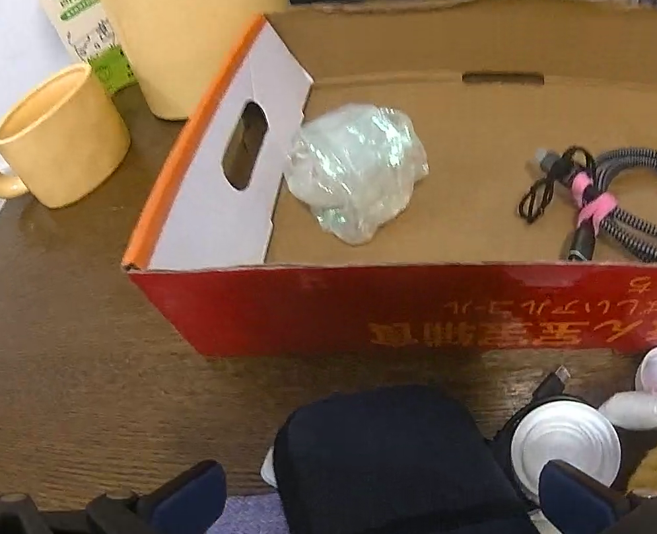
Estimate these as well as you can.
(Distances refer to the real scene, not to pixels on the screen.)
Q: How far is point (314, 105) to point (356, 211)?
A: 14.6 centimetres
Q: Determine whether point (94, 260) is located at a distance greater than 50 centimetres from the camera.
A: no
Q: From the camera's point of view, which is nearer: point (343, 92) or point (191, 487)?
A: point (191, 487)
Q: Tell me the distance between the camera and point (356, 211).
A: 22.6 centimetres
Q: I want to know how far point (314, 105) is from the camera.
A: 33.9 centimetres
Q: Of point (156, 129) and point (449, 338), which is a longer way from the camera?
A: point (156, 129)
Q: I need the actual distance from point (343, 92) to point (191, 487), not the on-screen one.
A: 29.7 centimetres
